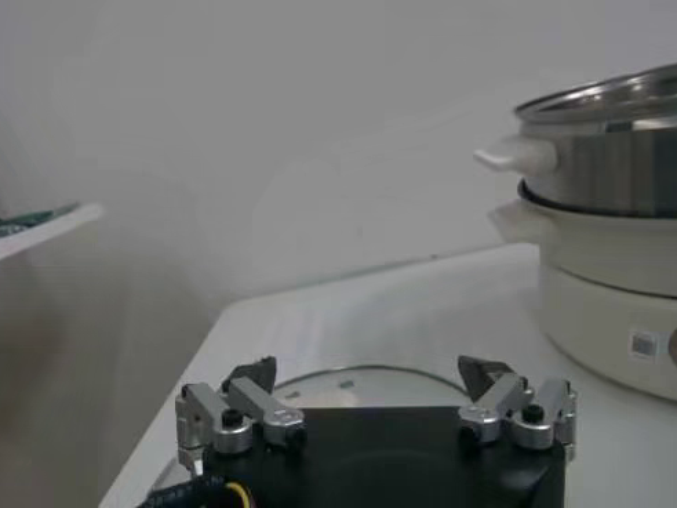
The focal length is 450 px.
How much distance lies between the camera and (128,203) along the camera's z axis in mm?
720

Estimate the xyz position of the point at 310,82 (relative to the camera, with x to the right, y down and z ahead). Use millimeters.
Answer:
(-39, -246, 651)

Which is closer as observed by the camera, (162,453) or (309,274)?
(162,453)

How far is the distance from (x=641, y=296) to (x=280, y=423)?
0.281 meters

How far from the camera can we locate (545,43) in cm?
61.6

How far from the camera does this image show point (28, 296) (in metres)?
0.778

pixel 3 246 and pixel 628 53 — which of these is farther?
pixel 628 53

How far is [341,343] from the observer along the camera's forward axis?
53.2 centimetres

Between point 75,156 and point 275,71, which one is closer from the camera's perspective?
point 275,71

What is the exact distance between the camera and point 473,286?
23.21 inches

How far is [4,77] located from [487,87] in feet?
2.326

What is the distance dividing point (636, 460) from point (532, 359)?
0.132 metres

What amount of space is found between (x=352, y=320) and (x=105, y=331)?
0.475 m

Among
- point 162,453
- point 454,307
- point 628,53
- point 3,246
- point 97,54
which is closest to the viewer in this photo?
point 162,453

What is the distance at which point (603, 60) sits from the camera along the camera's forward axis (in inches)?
24.29

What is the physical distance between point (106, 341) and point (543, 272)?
2.365ft

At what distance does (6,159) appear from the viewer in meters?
0.712

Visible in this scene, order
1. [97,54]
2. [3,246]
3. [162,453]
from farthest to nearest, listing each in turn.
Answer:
[97,54]
[3,246]
[162,453]

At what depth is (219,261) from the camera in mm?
739

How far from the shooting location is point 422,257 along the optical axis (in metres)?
0.718

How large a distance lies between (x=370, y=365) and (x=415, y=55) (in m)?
0.430

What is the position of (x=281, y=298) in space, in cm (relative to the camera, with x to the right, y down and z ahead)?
(-8.7, 6.9, 70.4)

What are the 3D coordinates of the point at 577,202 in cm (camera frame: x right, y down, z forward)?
(17.5, -3.8, 32.9)
